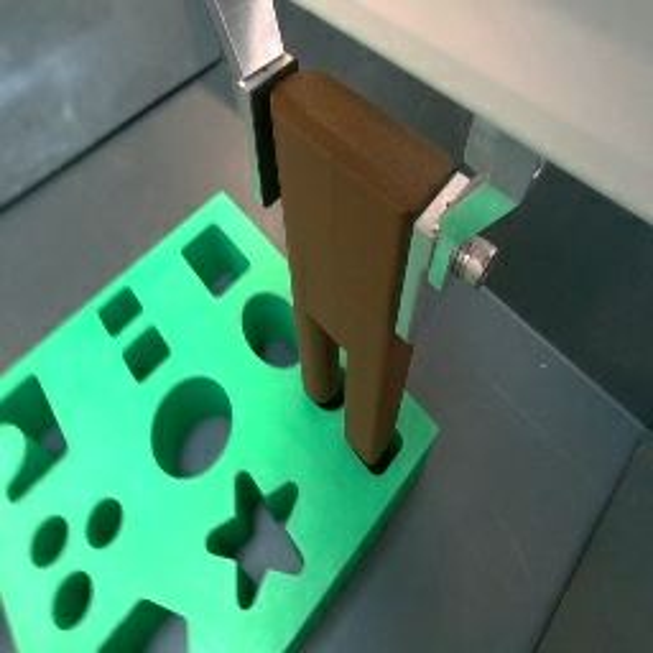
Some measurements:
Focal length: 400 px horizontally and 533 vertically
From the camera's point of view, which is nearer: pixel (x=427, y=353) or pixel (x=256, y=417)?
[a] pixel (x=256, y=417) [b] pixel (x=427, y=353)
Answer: a
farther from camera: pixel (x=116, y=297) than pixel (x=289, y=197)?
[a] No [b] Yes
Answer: b
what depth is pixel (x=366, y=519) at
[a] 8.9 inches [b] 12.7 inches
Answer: a
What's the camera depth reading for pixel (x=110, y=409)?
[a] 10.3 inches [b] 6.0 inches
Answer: a
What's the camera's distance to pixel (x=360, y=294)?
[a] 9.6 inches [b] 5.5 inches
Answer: b
